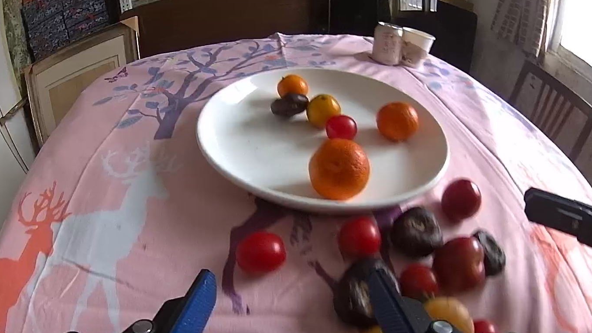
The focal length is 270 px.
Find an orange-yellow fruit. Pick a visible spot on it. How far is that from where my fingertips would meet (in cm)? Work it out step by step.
Where the fingertips would meet: pixel (291, 276), depth: about 13.1 cm
Orange-yellow fruit: pixel (340, 168), depth: about 19.3 cm
Ahead = object depth - fingertip depth = 19.3 - 13.1 = 6.2 cm
Right of the fingertips: about 3.6 cm
Down from the fingertips: about -6.3 cm
Total distance = sqrt(ahead^2 + right^2 + down^2) = sqrt(6.2^2 + 3.6^2 + (-6.3)^2) = 9.5 cm
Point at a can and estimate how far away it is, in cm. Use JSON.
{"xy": [386, 52], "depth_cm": 47.4}
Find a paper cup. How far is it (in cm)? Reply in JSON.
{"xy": [418, 42], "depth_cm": 44.7}
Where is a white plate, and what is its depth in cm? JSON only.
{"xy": [260, 150], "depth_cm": 25.7}
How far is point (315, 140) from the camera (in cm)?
27.2
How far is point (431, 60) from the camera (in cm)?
53.7
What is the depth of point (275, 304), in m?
0.16
